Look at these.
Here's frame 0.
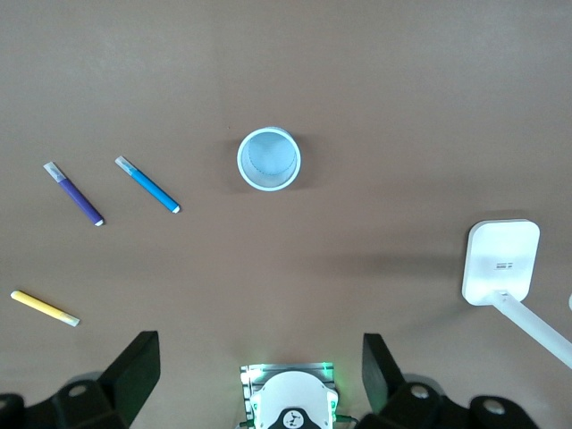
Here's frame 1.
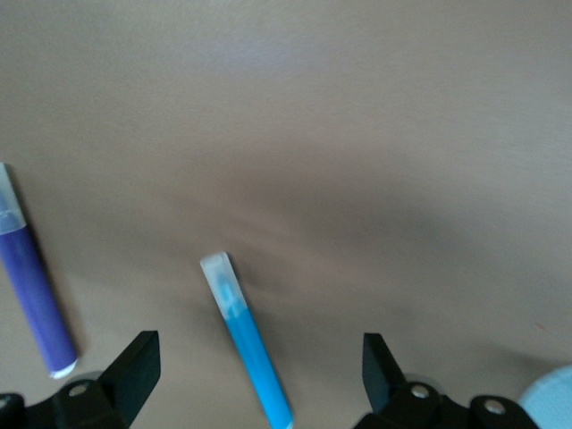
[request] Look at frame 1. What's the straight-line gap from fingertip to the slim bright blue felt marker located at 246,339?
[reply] I estimate 4.4 centimetres.
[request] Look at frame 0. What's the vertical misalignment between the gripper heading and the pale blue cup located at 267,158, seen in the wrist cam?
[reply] Around 10.6 centimetres up, I think.
